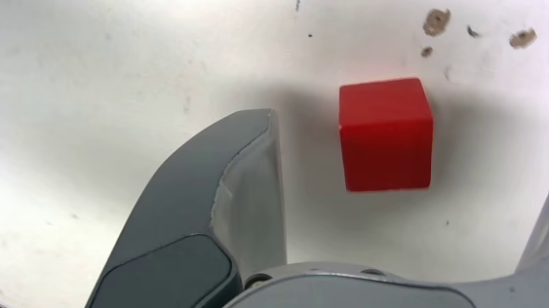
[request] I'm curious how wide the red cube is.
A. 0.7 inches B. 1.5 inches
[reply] B. 1.5 inches
